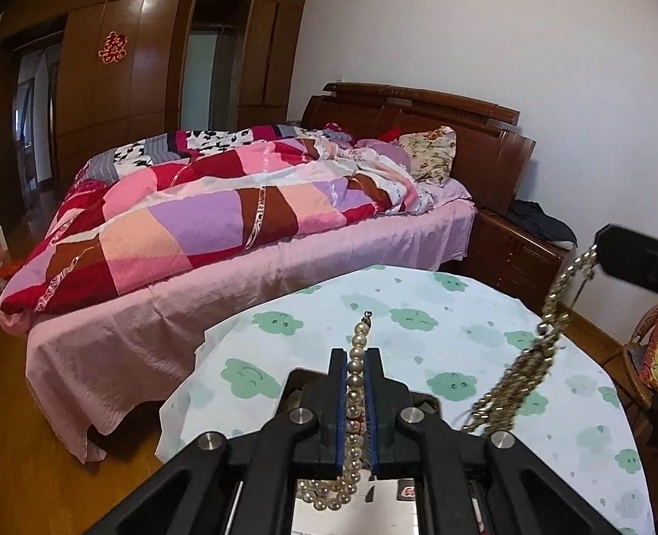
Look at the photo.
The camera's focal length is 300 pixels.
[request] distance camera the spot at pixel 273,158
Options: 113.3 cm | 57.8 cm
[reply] 113.3 cm
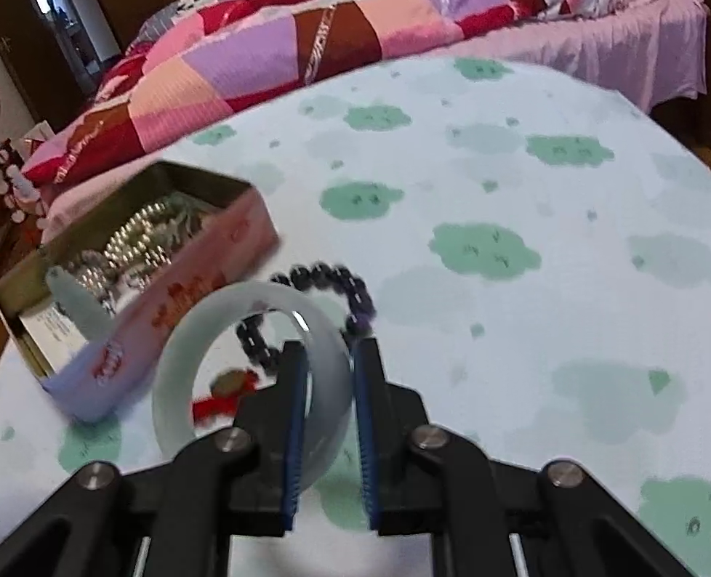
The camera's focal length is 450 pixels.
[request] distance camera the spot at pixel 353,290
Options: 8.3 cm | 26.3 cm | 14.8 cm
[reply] 26.3 cm
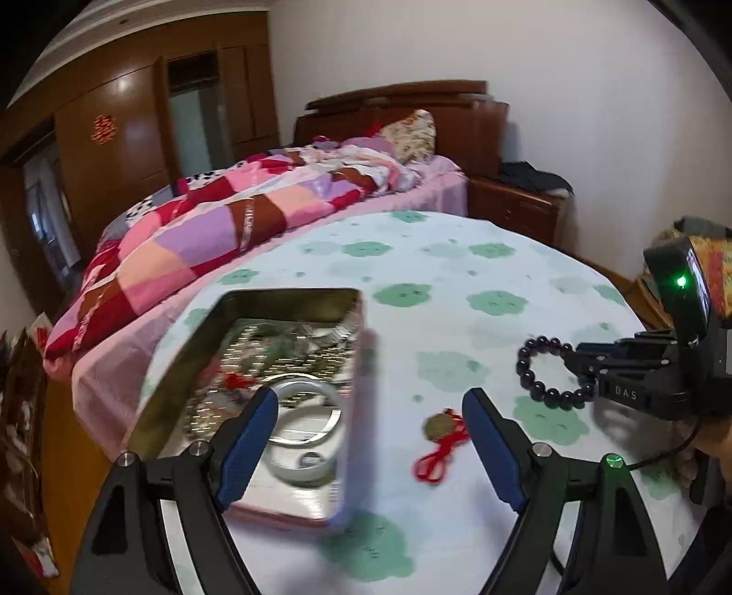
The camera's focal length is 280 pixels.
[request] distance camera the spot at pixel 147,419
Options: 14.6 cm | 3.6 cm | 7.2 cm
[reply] 14.6 cm
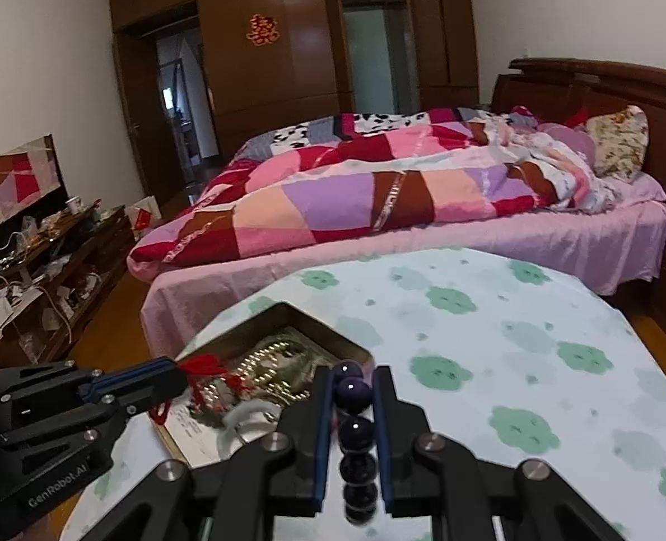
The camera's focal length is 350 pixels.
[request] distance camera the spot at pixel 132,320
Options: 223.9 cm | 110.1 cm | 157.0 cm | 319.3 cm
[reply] 157.0 cm
